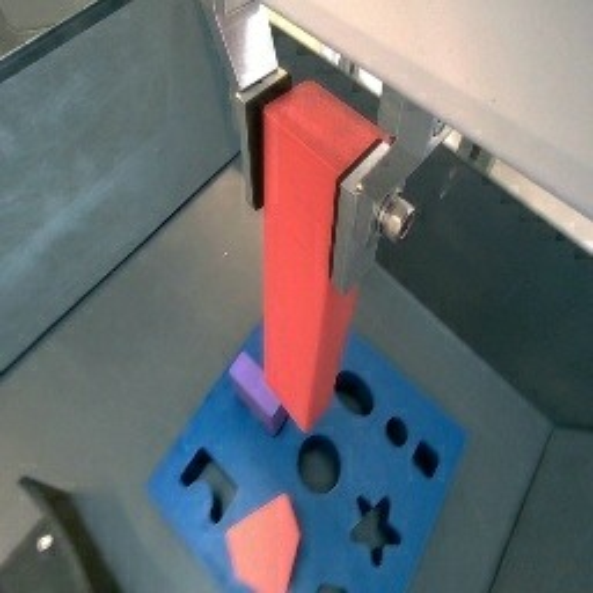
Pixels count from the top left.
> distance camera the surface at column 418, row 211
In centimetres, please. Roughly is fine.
43 cm
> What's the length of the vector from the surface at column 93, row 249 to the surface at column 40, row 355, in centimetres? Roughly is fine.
12 cm
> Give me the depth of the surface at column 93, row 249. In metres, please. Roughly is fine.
0.48 m
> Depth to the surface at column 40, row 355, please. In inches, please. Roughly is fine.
18 in
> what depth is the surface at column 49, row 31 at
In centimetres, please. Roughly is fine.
47 cm
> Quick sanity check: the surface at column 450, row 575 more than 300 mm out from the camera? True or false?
True
